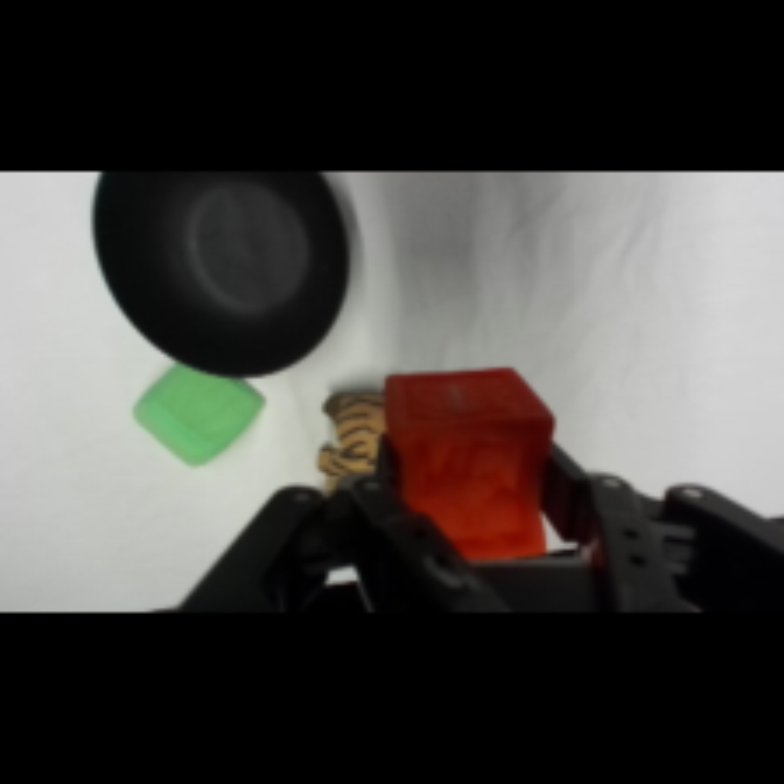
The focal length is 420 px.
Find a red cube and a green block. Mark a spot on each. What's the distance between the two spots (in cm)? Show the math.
Red cube: pixel (467, 460), depth ≈ 13.7 cm
Green block: pixel (201, 414), depth ≈ 36.5 cm
Difference in the image plane ≈ 19.0 cm
Depth difference = 36.5 - 13.7 = 22.8 cm
Distance = √(difference in the image plane² + depth difference²) = √(19.0² + 22.8²) = 29.7 cm
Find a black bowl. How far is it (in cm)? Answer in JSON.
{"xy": [222, 267], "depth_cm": 34.8}
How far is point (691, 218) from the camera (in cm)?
31.7
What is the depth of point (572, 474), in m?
0.12
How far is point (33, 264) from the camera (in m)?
0.36
